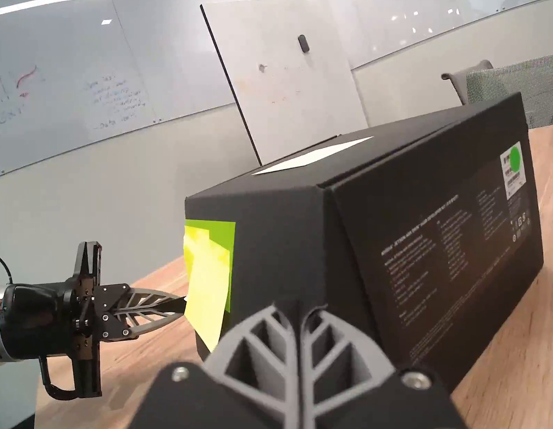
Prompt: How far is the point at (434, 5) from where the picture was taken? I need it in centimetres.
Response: Around 223.0 cm

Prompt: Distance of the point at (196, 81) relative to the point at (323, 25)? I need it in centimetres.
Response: Around 119.3 cm

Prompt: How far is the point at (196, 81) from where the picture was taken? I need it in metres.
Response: Around 2.205 m

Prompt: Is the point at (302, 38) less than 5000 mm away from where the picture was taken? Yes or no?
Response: Yes

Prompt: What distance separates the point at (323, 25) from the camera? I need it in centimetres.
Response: Around 261.1 cm

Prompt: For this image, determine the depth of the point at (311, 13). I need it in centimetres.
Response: Around 252.8 cm

